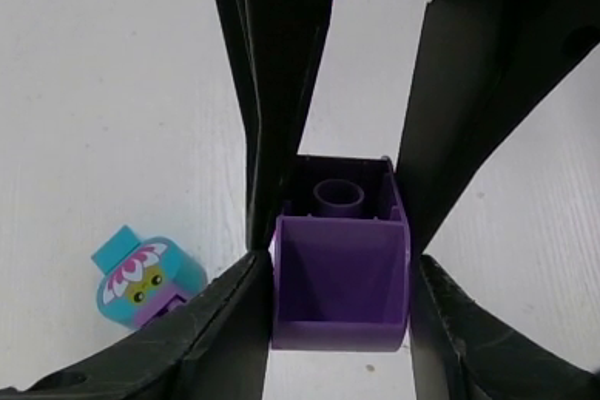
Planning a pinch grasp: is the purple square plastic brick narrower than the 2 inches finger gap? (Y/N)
Y
